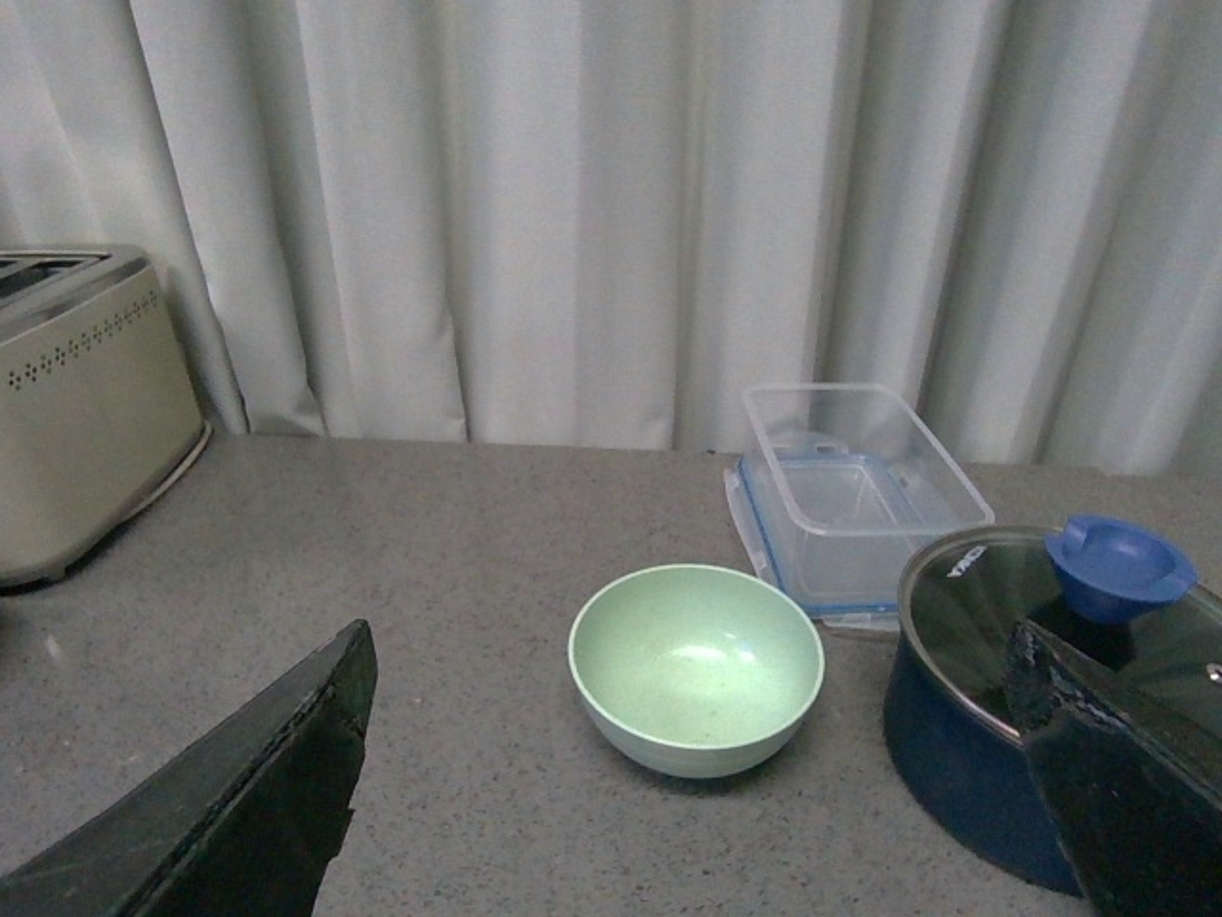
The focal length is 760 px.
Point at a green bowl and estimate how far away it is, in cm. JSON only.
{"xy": [694, 660], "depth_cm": 45.8}
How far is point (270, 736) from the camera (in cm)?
7.8
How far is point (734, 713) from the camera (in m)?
0.428
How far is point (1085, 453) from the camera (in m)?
0.692
